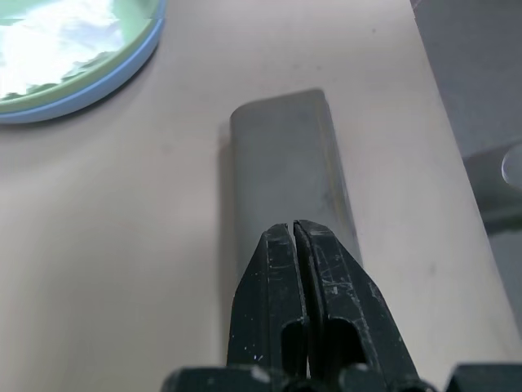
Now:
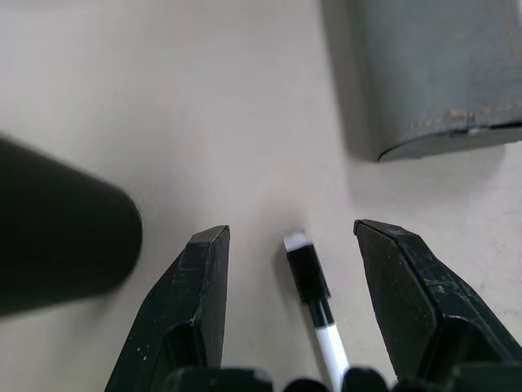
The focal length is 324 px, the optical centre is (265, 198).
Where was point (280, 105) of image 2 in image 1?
[172, 304]
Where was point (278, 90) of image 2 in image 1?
[173, 287]
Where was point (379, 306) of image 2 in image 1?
on the gripper
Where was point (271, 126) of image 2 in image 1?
[161, 326]
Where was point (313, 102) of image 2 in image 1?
[204, 304]
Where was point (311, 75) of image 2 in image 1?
[205, 275]
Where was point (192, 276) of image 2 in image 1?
on the gripper
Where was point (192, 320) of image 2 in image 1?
on the gripper
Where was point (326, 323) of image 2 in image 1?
out of view
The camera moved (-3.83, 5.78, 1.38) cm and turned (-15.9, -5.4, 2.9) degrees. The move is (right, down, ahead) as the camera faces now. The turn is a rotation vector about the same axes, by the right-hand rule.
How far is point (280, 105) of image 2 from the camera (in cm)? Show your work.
Same point in image 1: (172, 304)
Lens distortion: small
With the camera's turn undone = (172, 304) rotated by (15.9, 5.4, -2.9) degrees = (211, 213)
Disparity in y = 213 - 105 = 108 px
Pixels from centre = 213 - 198 = 15 px
Depth = (focal length * move down - pixels from centre * move ahead) / disparity = (324 * 5.78 - 15 * 1.38) / 108 = (1872.72 - 20.7) / 108 = 1852.02 / 108 = 17.1 cm
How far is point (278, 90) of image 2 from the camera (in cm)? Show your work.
Same point in image 1: (173, 287)
Lens distortion: small
With the camera's turn undone = (173, 287) rotated by (15.9, 5.4, -2.9) degrees = (210, 198)
Disparity in y = 198 - 90 = 108 px
Pixels from centre = 198 - 198 = 0 px
Depth = (focal length * move down - pixels from centre * move ahead) / disparity = (324 * 5.78 - 0 * 1.38) / 108 = (1872.72 - 0) / 108 = 1872.72 / 108 = 17.3 cm
